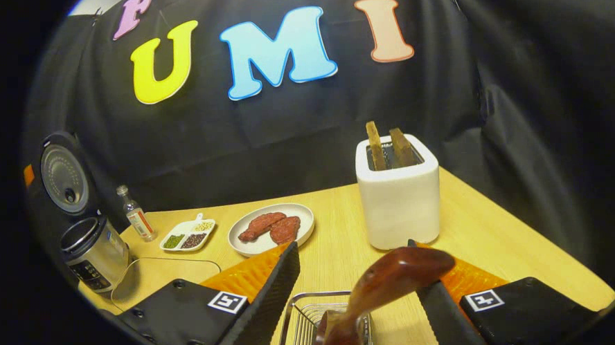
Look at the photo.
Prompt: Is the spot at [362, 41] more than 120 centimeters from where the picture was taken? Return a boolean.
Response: false

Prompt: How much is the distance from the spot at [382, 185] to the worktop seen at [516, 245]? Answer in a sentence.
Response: The direct distance between the spot at [382, 185] and the worktop seen at [516, 245] works out to 25.8 centimeters.

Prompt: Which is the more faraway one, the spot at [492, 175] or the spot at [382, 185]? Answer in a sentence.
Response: Looking at the spot at [492, 175] and the spot at [382, 185], the one further back is the spot at [492, 175].

